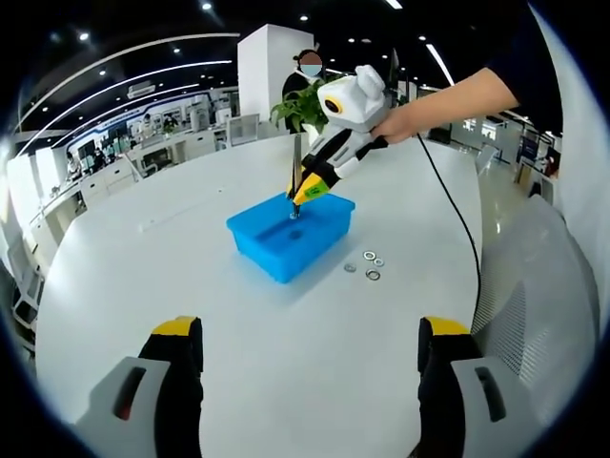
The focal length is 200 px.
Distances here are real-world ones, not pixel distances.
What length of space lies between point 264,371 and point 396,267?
214 mm

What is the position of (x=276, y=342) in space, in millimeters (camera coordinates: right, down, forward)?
(-33, 114, 181)

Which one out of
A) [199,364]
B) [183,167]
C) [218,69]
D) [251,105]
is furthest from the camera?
[218,69]

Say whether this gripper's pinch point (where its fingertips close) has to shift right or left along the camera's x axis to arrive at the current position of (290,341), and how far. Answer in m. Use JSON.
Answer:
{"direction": "left", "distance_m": 0.023}

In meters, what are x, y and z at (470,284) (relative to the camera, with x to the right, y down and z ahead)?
(0.239, 0.081, 0.219)

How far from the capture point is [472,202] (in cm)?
43.6

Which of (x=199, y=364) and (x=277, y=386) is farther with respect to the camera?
(x=277, y=386)

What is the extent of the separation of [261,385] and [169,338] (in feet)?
0.40

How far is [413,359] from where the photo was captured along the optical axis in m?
0.15

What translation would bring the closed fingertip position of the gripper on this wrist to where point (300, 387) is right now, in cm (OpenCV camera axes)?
(-1.1, 8.3, 2.4)

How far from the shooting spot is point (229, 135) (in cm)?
218.0

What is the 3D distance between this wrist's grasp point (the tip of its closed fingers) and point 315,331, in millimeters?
89

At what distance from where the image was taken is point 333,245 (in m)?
0.31

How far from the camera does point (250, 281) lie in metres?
0.25

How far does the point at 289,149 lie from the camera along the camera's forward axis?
88.6cm

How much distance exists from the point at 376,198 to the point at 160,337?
45.5 cm

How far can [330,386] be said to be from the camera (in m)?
0.14

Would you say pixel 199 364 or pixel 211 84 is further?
pixel 211 84

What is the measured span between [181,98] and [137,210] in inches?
246.67

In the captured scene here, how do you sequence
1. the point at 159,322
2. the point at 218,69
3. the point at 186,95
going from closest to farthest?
the point at 159,322 < the point at 218,69 < the point at 186,95

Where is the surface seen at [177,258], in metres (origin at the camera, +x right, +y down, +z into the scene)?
(-0.218, 0.046, 0.281)

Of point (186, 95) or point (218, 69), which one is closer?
point (218, 69)

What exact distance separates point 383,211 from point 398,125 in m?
0.20

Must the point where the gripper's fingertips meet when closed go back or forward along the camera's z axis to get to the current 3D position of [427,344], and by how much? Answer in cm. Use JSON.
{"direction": "back", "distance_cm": 4.2}

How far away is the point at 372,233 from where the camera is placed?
33.2cm

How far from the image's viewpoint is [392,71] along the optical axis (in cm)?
124.2

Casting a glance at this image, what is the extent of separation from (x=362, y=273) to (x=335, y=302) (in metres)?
0.06
